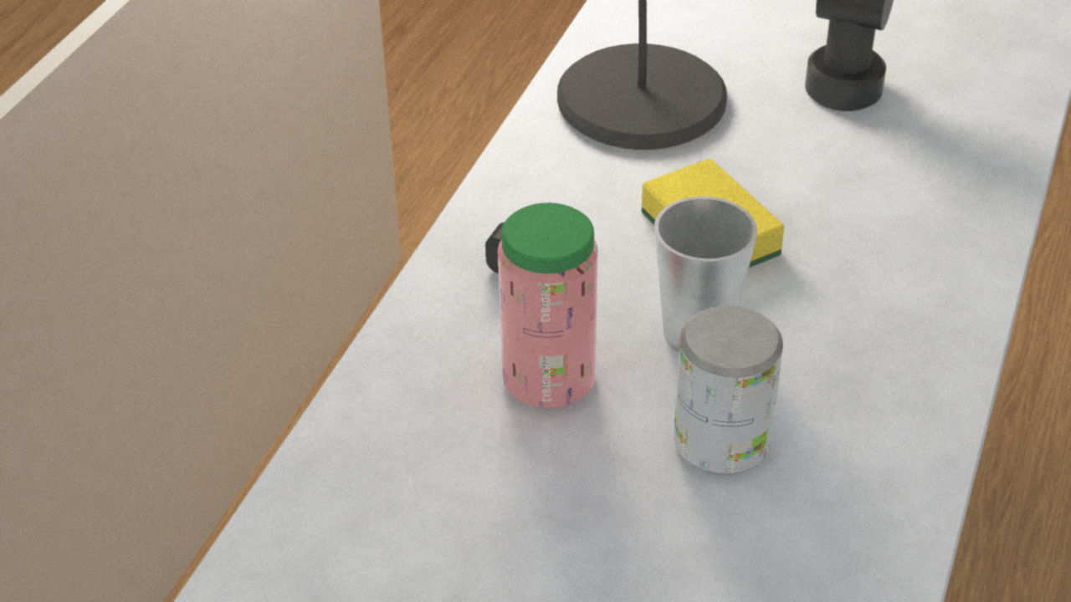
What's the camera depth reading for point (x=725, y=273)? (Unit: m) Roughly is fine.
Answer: 1.2 metres
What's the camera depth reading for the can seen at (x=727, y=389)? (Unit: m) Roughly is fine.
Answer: 1.1 metres
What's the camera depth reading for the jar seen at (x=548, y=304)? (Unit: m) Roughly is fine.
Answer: 1.2 metres
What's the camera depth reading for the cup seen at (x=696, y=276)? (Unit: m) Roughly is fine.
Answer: 1.2 metres
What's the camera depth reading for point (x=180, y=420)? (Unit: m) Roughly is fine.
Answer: 1.8 metres
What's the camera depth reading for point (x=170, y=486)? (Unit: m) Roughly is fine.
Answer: 1.8 metres
